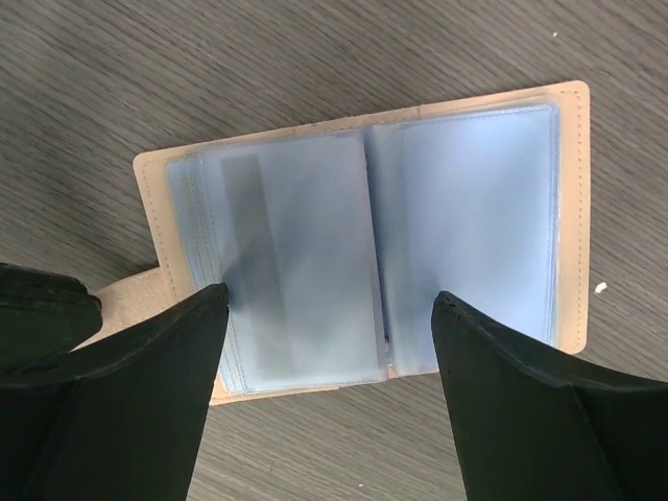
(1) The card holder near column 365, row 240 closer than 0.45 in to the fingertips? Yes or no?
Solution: no
